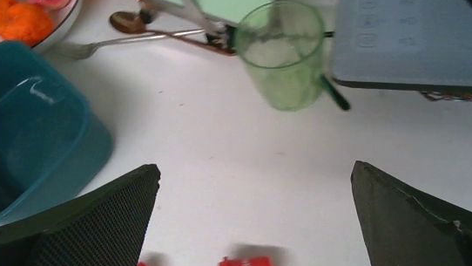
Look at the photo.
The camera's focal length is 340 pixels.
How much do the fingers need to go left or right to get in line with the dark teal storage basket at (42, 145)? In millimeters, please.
259 left

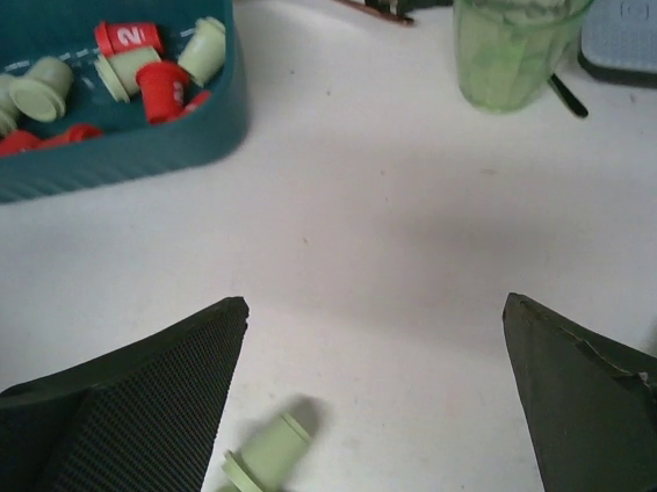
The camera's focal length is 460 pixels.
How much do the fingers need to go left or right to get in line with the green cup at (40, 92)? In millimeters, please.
244 left

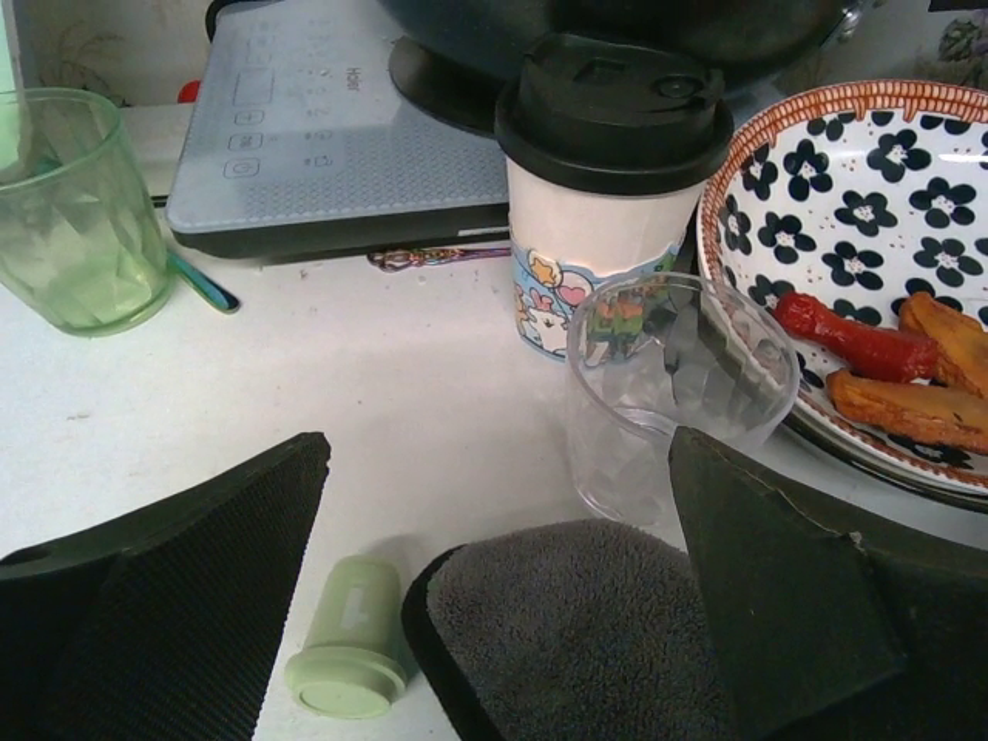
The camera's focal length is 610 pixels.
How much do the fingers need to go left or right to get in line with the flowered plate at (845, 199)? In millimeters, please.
174 right

